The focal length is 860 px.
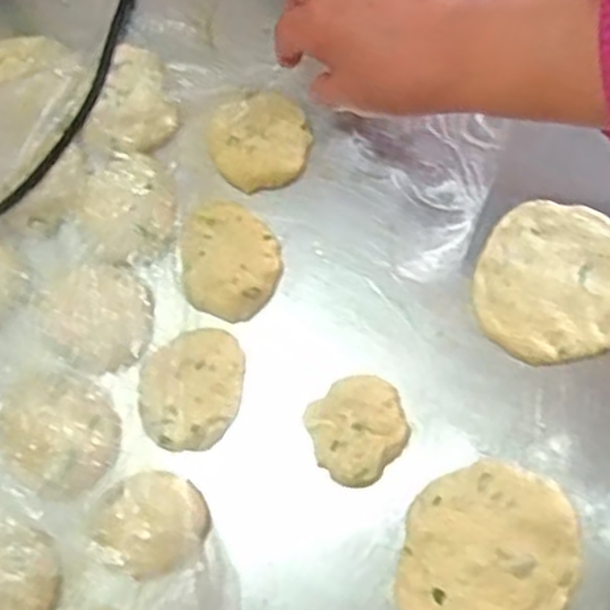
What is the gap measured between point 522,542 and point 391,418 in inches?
3.96

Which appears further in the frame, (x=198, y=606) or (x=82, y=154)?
(x=82, y=154)

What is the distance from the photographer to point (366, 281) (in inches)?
21.63

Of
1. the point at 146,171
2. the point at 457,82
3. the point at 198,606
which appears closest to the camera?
the point at 457,82

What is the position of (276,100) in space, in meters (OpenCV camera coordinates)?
(-0.019, -0.134, 0.555)

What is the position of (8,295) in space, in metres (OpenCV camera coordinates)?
(-0.184, -0.006, 0.532)

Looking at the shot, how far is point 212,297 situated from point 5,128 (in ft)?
0.519

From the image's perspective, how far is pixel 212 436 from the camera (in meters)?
0.527

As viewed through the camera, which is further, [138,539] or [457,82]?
[138,539]

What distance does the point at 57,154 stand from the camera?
56.6cm

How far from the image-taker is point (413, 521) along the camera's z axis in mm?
512

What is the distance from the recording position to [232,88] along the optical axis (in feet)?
1.832

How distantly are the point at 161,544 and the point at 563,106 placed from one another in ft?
1.060

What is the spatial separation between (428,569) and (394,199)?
0.746 ft

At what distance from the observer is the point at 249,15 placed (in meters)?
0.587

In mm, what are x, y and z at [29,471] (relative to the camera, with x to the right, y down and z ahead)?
(-158, 95, 501)

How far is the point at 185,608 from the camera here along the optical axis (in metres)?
0.484

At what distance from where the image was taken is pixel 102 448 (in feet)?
1.685

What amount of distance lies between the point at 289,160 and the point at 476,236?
131 mm

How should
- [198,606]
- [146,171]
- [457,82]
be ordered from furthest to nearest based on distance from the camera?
1. [146,171]
2. [198,606]
3. [457,82]

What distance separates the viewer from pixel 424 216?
556 mm

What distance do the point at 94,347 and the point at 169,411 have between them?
0.060 metres

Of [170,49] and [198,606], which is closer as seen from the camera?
[198,606]
